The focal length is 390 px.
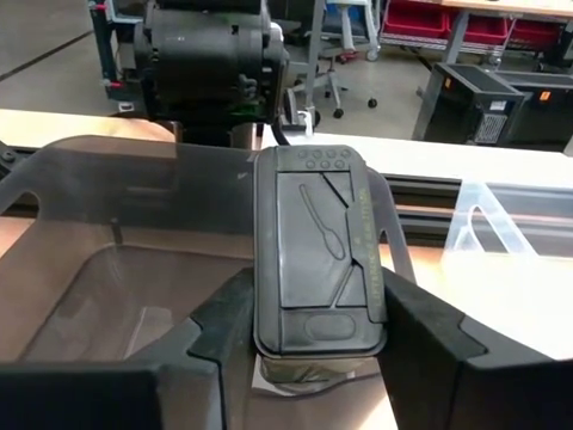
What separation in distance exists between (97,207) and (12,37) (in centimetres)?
422.7

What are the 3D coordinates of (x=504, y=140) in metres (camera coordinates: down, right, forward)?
(-0.356, 1.039, 1.866)

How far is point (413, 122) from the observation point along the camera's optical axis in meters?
2.69

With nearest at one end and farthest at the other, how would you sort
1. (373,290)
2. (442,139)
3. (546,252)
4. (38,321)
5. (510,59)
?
(373,290), (38,321), (546,252), (442,139), (510,59)

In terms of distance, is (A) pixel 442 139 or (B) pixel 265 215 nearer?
(B) pixel 265 215

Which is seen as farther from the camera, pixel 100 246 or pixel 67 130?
pixel 67 130

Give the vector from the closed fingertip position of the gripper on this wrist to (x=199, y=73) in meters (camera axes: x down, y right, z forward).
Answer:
(-0.098, -0.056, 0.105)

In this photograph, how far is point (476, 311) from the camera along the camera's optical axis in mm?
253

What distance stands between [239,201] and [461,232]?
0.501 ft

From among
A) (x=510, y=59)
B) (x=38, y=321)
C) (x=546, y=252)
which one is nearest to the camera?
(x=38, y=321)

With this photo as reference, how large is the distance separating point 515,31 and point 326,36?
2.45 meters

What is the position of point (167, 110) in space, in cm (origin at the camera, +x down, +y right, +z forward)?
(-6.6, -7.5, 24.1)

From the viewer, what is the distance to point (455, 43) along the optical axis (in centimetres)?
265.3

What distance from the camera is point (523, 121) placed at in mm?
1916

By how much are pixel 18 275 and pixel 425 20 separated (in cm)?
409.5

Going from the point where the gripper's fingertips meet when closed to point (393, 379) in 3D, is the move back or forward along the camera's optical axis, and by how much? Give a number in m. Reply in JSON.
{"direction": "back", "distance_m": 0.023}

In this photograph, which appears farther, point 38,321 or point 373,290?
point 38,321

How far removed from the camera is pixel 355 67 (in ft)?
11.99

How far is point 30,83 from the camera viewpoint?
259.9cm

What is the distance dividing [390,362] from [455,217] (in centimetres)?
20.2

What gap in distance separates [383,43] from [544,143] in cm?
216.5

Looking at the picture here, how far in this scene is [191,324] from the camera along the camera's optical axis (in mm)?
71

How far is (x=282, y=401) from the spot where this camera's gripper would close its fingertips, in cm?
5.6

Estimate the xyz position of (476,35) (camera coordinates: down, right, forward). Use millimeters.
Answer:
(-1697, 1796, 3683)

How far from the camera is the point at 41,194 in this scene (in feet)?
0.71

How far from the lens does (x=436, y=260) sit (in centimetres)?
28.9

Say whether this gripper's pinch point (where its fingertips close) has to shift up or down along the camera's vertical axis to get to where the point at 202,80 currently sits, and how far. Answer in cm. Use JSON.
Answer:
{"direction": "up", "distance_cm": 9.5}
